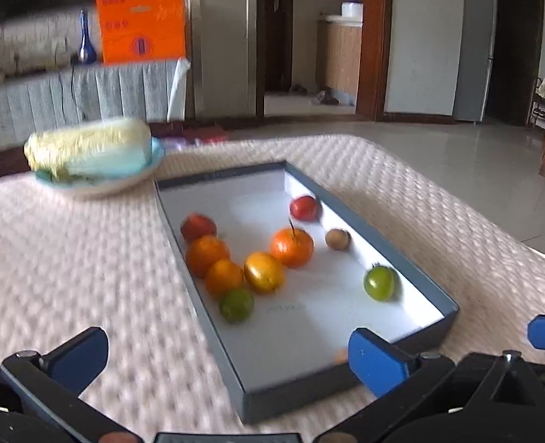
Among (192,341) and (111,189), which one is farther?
(111,189)

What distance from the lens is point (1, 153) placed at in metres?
1.497

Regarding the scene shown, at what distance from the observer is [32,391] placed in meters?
0.067

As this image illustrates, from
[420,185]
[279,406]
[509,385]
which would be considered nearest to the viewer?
[509,385]

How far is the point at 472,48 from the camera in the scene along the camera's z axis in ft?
8.747

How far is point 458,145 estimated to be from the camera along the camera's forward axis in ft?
8.362

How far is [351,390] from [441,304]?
0.098 m

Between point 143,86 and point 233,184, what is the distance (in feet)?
4.686

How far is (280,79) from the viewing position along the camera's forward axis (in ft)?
11.330

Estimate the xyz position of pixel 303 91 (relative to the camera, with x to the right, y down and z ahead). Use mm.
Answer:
(322, -1270, 3496)

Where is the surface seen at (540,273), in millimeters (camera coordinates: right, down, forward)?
(315, 53, 346)

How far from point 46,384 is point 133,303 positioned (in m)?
0.234

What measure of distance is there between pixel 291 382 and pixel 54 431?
0.527ft

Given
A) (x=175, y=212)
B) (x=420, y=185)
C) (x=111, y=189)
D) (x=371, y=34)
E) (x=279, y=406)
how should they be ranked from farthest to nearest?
(x=371, y=34) → (x=420, y=185) → (x=111, y=189) → (x=175, y=212) → (x=279, y=406)

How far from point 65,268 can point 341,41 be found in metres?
3.281

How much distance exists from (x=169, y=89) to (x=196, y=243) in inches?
61.79

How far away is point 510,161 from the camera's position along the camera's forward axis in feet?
7.866

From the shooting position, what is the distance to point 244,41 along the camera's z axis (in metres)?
2.060

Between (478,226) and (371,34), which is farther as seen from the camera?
(371,34)

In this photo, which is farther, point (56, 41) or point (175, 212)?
point (56, 41)

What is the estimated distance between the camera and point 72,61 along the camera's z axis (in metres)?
1.688

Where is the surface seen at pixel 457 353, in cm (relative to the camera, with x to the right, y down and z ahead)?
(14.9, 10.0, 25.5)

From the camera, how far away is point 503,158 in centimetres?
244.2
